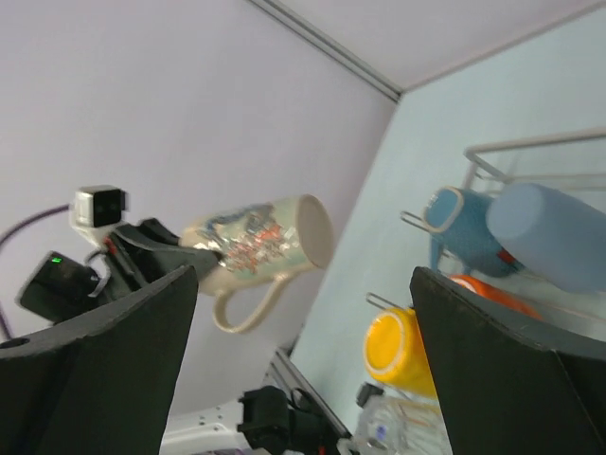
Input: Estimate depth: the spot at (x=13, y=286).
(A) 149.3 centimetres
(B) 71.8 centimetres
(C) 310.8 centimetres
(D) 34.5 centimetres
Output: (B) 71.8 centimetres
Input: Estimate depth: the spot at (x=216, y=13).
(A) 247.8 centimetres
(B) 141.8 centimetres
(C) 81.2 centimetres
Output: (C) 81.2 centimetres
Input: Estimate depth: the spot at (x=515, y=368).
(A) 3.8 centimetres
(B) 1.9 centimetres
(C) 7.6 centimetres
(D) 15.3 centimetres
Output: (C) 7.6 centimetres
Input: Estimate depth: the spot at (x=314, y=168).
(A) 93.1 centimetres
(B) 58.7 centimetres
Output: (A) 93.1 centimetres
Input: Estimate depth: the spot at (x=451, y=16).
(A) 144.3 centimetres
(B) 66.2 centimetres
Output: (B) 66.2 centimetres
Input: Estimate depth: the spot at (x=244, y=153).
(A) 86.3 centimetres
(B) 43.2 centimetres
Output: (A) 86.3 centimetres
